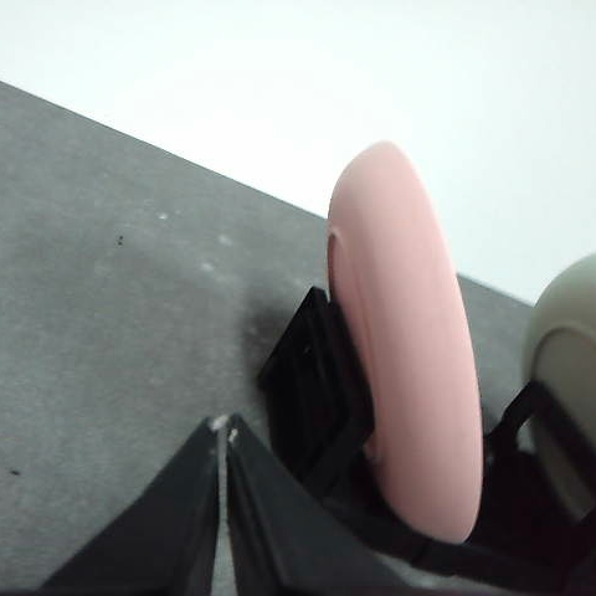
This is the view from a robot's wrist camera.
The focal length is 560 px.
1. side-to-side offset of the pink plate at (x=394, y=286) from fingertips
2.5 inches to the right or so.
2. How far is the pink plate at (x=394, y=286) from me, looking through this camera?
The camera is 8.5 inches from the pink plate at (x=394, y=286).
